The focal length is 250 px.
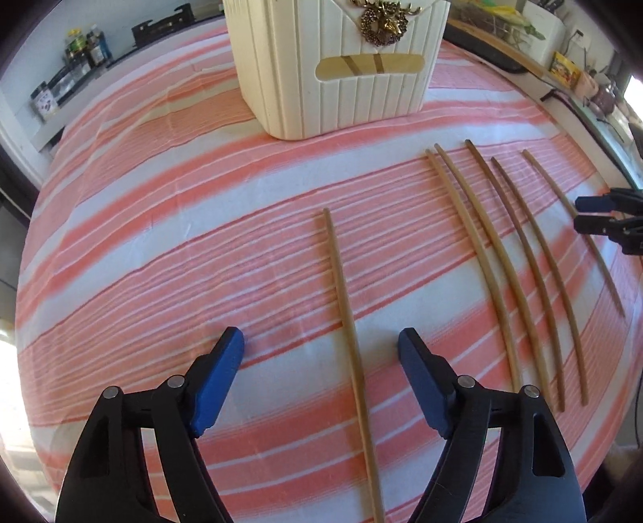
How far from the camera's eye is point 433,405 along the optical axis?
0.228 ft

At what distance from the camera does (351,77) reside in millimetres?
134

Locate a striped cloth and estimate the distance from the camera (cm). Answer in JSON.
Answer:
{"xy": [168, 250], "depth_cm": 13.5}

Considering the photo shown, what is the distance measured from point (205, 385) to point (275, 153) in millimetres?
153

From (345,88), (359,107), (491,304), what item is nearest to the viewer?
(491,304)

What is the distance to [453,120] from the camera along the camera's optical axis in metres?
0.190

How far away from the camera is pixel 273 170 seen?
15.8 cm

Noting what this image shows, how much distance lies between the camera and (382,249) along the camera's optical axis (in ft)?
0.443

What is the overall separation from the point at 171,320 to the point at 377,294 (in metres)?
0.114

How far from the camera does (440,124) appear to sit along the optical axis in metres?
0.186

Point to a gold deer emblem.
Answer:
(383, 24)

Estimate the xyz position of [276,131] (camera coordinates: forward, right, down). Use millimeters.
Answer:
(166, -32, -101)

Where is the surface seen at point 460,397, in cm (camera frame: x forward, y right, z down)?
(6.4, 4.7, 4.4)

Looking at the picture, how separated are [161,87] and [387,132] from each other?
335 millimetres

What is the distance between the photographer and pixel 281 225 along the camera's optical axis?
14.1 cm

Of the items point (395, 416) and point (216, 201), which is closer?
point (395, 416)

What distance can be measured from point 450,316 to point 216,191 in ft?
0.535

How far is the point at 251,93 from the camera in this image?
6.38 inches

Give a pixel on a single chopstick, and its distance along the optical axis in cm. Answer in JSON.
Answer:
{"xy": [346, 322], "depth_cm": 12.0}

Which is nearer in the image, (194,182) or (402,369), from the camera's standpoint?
(402,369)

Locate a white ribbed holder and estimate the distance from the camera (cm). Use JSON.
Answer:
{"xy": [334, 80], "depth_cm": 13.3}
